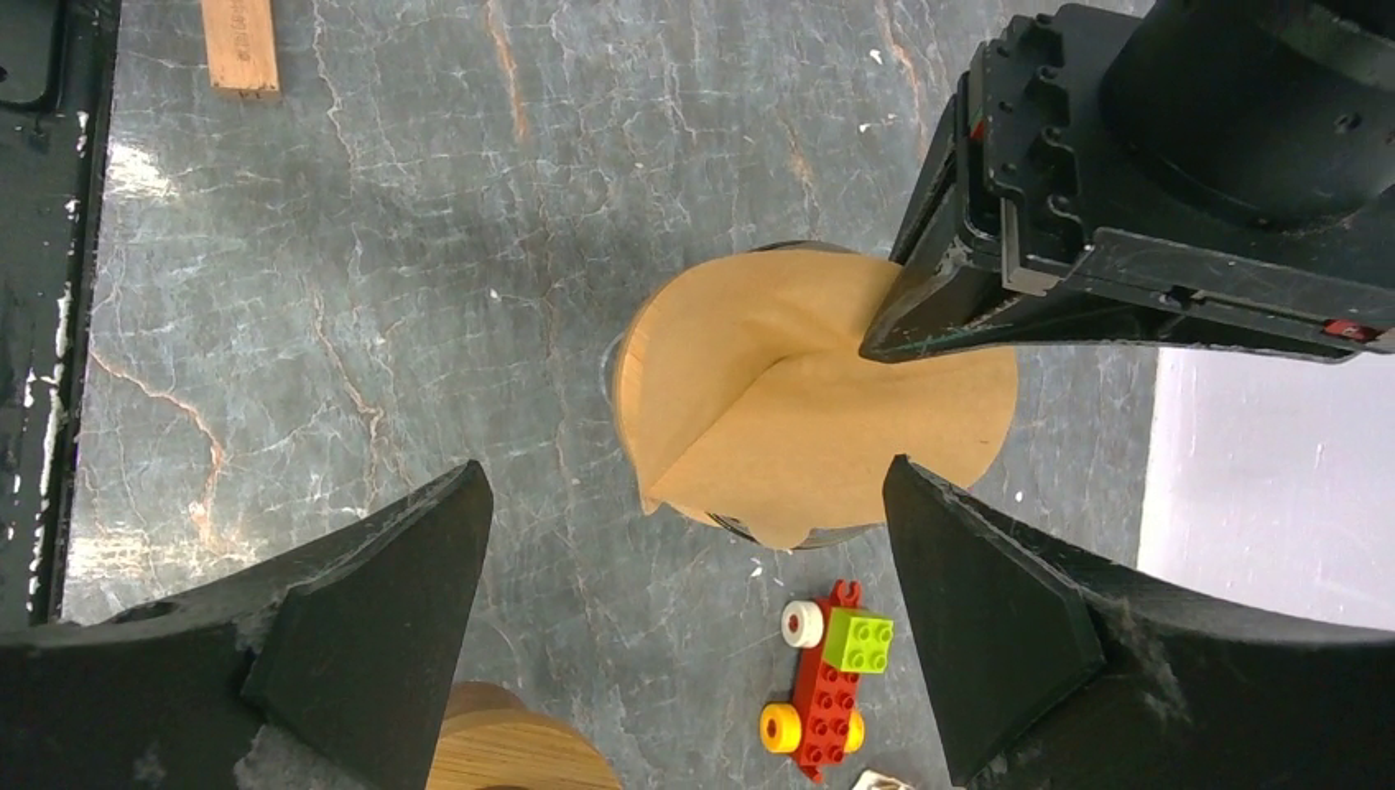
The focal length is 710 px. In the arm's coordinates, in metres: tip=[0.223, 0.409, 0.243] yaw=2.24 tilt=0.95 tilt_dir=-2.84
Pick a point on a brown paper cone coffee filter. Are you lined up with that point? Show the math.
Brown paper cone coffee filter: pixel (767, 423)
Spot straight below the gripper: (484, 418)
Offset right in the picture ≈ 0.058 m
Offset up in the picture ≈ 0.006 m
Picture right, in the arm's axes = (cos(yaw), sin(yaw)) = (cos(2.24), sin(2.24)) = (-0.620, 0.784)
Picture up, in the arm's axes = (-sin(yaw), cos(yaw)) = (-0.784, -0.620)
Move = offset right · picture right + offset up · picture up = 0.058 · (-0.620, 0.784) + 0.006 · (-0.784, -0.620) = (-0.041, 0.042) m
Goal = tip + move = (0.223, 0.409) + (-0.041, 0.042) = (0.182, 0.451) m
Length of the move = √((-0.041)² + 0.042²) = 0.059 m
Lined up (within 0.02 m)? 0.059 ≥ 0.02, so no
